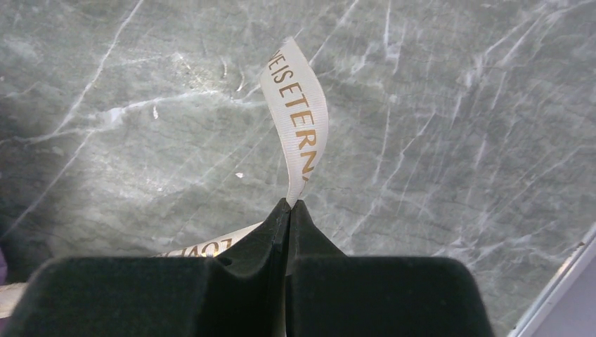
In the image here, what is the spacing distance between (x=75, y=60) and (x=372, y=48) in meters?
0.214

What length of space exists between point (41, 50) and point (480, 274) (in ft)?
1.241

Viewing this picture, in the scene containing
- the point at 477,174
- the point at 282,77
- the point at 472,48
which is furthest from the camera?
the point at 477,174

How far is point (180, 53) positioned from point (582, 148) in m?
0.303

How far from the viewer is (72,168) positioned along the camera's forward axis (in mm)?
237

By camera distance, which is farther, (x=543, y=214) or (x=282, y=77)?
(x=543, y=214)

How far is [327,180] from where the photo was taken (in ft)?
0.768

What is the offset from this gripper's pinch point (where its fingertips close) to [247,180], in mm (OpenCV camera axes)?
(-38, -8, 86)

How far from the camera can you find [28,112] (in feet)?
0.746

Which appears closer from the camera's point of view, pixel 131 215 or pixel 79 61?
pixel 79 61

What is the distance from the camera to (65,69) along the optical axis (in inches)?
8.66

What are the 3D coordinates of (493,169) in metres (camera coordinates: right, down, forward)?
(0.144, 0.002, 0.230)

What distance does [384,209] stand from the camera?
239 mm

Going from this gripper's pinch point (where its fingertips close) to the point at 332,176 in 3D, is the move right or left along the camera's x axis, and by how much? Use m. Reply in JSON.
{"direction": "right", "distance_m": 0.028}

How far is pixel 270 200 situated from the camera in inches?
9.41

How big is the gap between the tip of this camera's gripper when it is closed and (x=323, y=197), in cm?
9.1

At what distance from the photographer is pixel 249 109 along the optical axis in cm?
22.3

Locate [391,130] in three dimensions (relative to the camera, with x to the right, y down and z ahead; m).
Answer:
(0.065, -0.027, 0.225)

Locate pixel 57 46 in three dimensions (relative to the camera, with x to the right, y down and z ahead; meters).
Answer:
(-0.176, -0.086, 0.216)

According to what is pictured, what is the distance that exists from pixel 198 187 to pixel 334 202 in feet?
0.349

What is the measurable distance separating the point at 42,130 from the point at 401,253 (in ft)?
0.972

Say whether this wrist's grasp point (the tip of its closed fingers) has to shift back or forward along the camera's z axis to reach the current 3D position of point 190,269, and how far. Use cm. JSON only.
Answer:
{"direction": "back", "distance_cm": 11.7}

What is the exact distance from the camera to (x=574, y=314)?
261 millimetres

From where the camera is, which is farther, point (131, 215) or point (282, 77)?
point (131, 215)

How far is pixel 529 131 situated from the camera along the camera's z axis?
223 mm

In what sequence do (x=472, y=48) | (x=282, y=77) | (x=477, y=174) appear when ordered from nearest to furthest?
(x=282, y=77) < (x=472, y=48) < (x=477, y=174)

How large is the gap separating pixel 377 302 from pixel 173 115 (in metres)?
0.227
